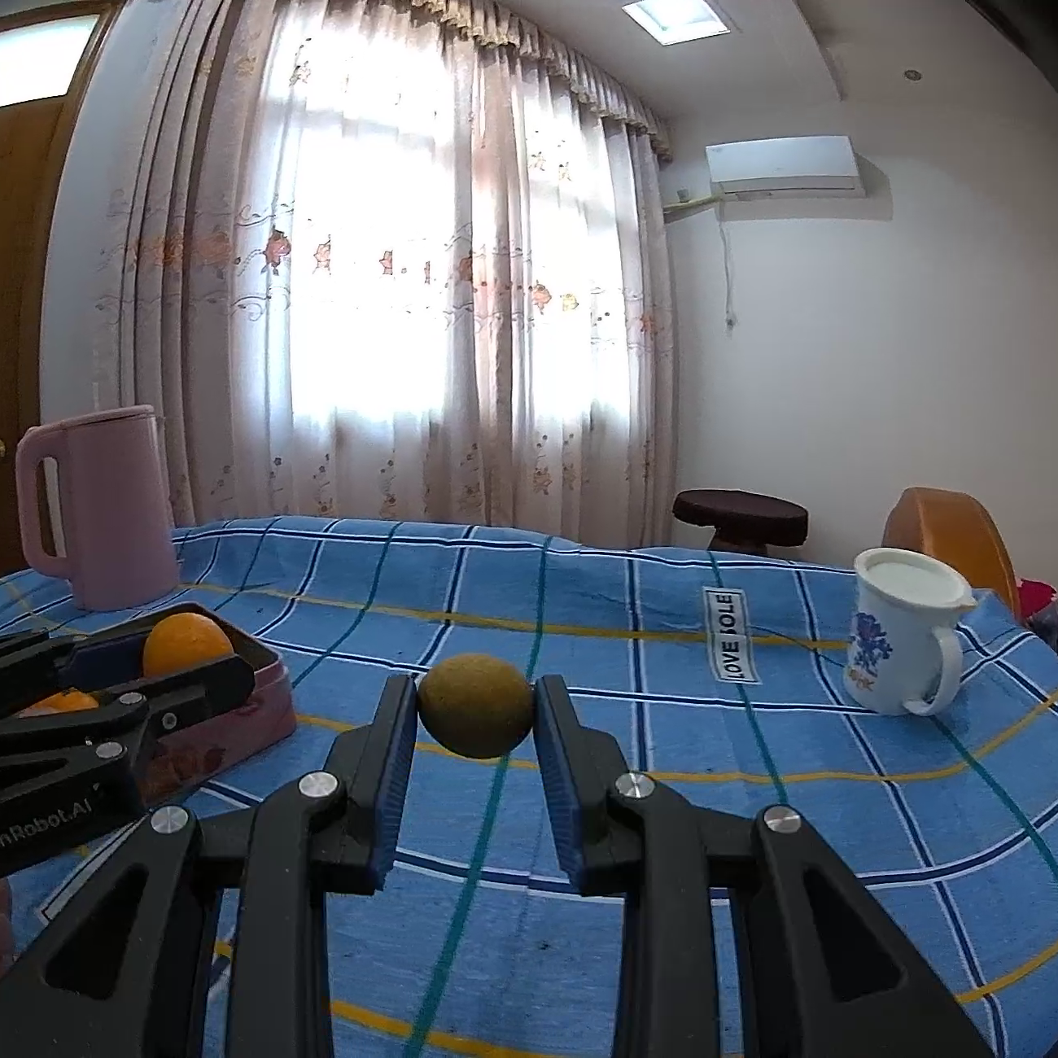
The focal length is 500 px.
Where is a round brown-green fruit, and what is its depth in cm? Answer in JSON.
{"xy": [475, 705], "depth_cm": 10.9}
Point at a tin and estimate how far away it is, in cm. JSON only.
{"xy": [270, 692], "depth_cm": 26.2}
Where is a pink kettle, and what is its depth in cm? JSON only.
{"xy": [95, 509], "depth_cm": 41.6}
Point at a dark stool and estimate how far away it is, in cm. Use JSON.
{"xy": [742, 518], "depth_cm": 175.8}
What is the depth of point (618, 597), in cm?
39.2
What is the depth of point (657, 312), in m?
2.076
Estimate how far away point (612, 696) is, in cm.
31.0
